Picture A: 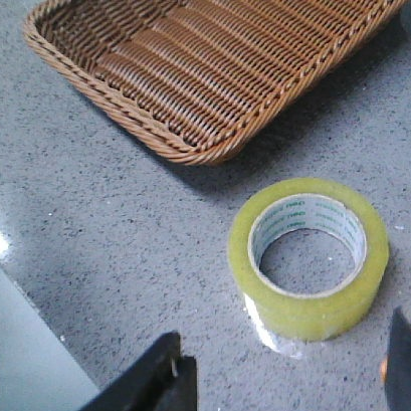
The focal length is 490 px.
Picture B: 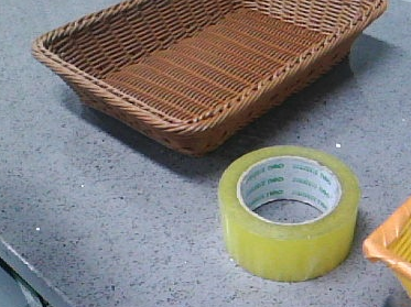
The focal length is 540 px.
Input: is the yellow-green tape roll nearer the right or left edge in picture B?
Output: right
